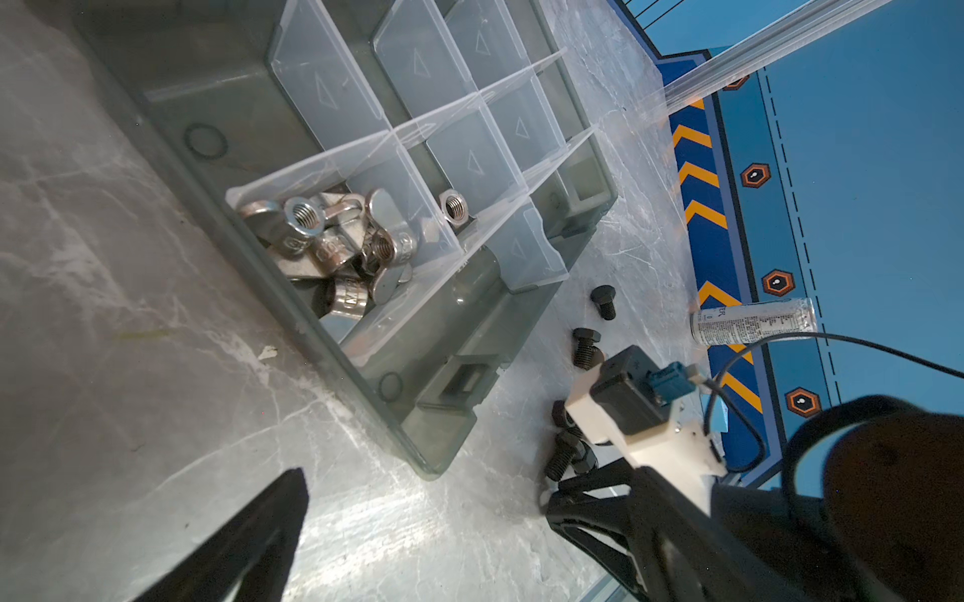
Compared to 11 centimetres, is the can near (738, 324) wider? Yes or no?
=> No.
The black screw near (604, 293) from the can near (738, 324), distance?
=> 33.0 centimetres.
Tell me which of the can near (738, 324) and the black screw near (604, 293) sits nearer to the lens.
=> The black screw.
